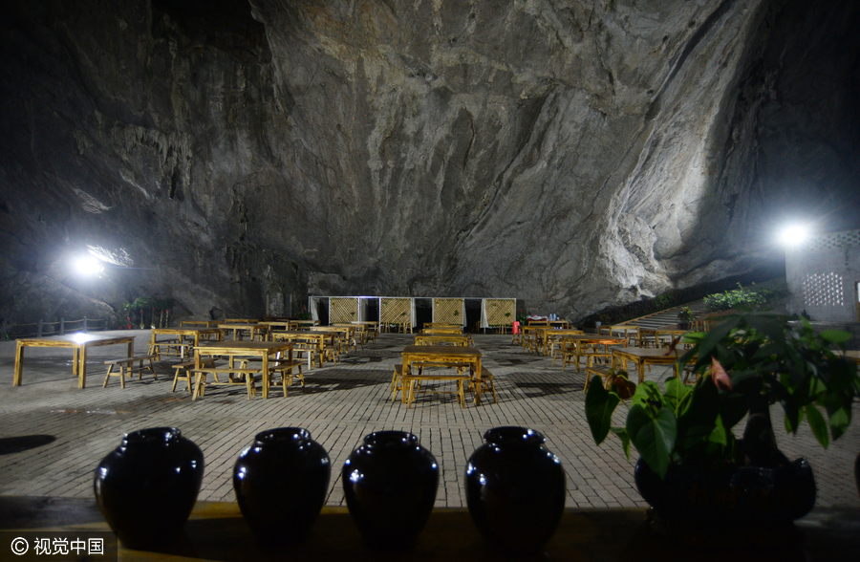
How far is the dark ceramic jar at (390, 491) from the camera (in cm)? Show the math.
Endpoints: (390, 430), (390, 552)
Actual size ≈ 37.6 cm
Size in pixels = 552 − 430 = 122 px
Focal length ≈ 430 px
Depth = focal length × actual size ÷ size in pixels = 430 × 37.6 ÷ 122 = 132.5 cm
